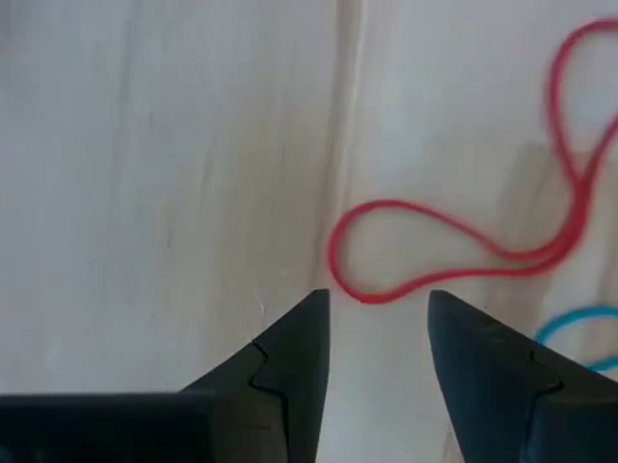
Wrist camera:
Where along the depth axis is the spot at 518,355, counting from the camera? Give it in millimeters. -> 67
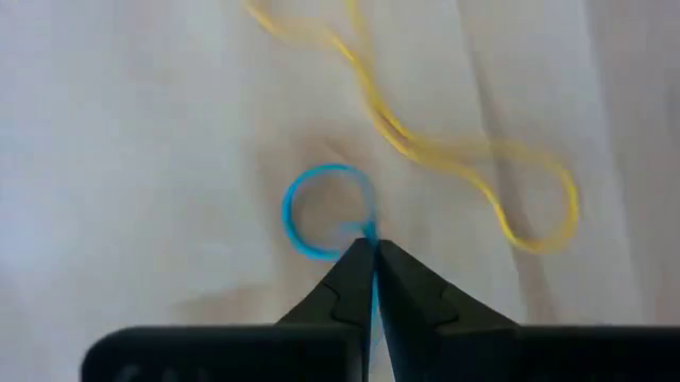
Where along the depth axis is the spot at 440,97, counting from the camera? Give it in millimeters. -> 126
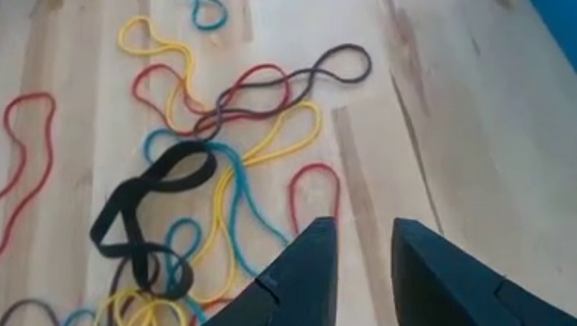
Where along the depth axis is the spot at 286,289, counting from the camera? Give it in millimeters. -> 72
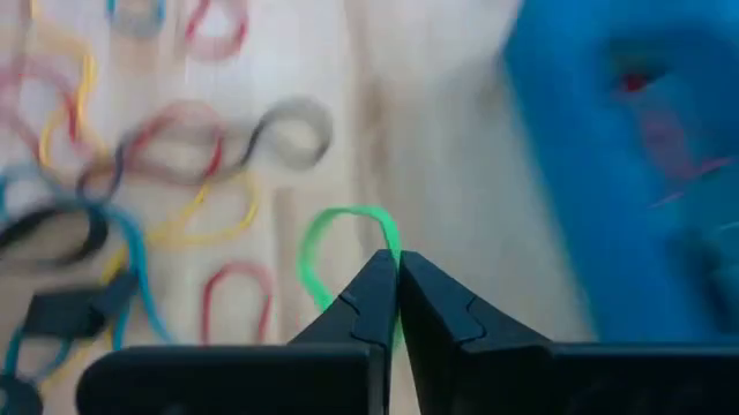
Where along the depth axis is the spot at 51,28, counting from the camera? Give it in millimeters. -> 216
